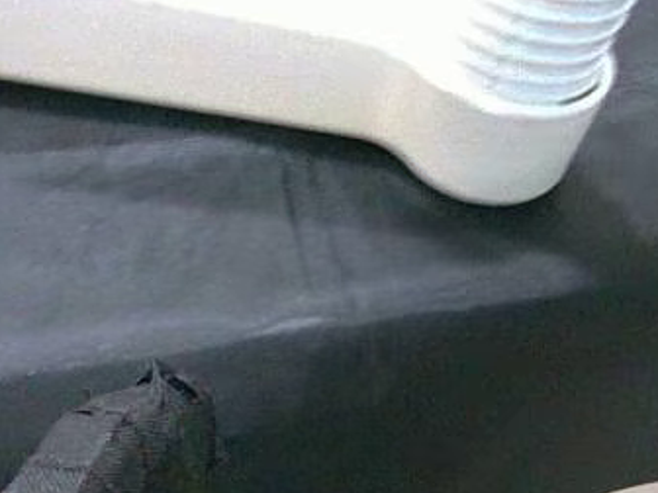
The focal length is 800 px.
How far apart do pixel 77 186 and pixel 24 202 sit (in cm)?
1.4

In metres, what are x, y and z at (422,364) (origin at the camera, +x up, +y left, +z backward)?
(-0.034, -0.027, -0.226)

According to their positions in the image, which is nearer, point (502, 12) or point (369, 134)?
point (502, 12)

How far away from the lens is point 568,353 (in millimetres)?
239

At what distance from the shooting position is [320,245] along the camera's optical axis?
0.232 m

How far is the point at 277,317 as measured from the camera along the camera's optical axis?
215mm

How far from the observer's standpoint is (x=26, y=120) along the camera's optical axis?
0.822ft

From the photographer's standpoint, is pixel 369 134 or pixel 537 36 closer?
pixel 537 36

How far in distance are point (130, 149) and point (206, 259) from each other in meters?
0.046

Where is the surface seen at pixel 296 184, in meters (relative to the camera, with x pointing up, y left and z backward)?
(0.018, 0.009, -0.246)

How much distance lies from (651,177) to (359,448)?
13.1 centimetres

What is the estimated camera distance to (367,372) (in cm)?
22.2

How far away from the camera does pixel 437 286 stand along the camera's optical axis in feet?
0.743

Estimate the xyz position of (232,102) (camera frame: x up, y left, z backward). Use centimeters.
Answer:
(4.4, 2.9, -25.6)

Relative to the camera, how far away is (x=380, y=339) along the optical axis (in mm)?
219

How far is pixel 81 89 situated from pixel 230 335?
98 millimetres

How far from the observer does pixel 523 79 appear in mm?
218

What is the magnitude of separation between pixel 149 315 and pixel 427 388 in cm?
8.0

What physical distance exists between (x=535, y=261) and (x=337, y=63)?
0.082 m

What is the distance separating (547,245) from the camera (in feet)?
0.785
